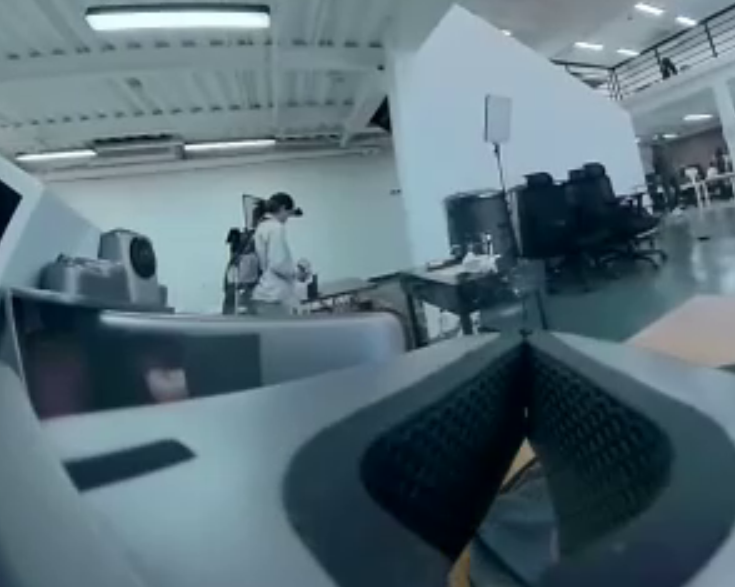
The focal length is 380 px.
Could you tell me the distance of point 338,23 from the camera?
110.52 inches

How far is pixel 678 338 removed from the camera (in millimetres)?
735

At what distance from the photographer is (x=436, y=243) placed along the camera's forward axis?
3.356m

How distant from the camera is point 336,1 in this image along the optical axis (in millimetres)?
2456

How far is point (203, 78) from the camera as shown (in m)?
3.750

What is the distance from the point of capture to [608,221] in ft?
10.258

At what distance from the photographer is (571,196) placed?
3.475m

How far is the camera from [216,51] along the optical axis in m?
3.116

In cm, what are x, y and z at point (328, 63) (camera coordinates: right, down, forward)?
(-50.3, -206.2, 324.5)

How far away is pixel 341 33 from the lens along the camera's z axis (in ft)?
9.772

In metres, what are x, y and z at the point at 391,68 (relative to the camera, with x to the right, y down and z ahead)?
(0.093, -2.006, 3.117)

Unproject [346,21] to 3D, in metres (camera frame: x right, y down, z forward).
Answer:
(-0.355, -2.221, 2.776)
